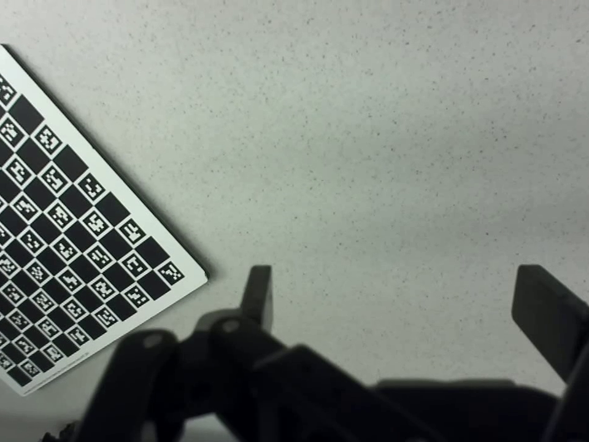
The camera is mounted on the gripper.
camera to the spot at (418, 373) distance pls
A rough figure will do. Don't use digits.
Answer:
fifty-two centimetres
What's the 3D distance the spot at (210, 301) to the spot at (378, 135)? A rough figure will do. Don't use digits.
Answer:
twenty-eight centimetres
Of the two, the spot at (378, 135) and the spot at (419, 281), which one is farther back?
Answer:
the spot at (419, 281)
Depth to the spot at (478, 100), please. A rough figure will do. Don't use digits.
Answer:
thirty-seven centimetres
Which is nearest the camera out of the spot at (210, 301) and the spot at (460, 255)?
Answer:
the spot at (460, 255)
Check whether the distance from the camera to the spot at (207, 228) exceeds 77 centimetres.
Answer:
no
